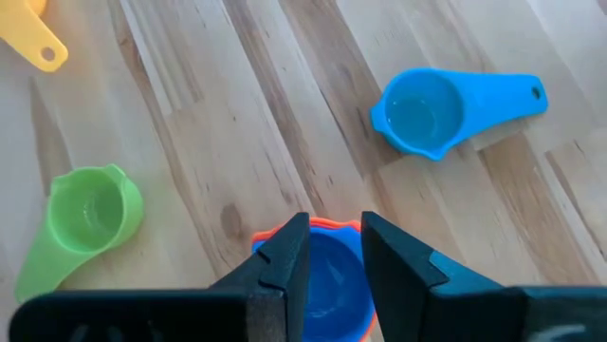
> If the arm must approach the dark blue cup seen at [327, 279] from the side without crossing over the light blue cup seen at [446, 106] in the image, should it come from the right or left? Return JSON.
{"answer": "left"}
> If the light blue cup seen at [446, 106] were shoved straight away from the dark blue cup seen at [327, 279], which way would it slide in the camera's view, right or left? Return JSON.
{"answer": "right"}
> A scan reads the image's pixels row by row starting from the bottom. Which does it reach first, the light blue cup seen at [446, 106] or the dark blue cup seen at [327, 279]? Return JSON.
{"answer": "the dark blue cup"}
